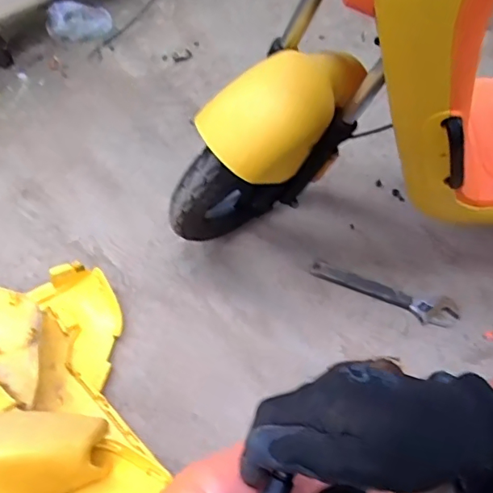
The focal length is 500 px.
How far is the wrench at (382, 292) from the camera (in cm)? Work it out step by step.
Edge pixels: (310, 273), (460, 316)
True size across the view ≈ 30.8 cm
Size in the image = √((460 - 310)² + (316 - 273)²) = 156 px
Depth = focal length · true size / size in the image = 500 · 30.8 / 156 = 98.7 cm
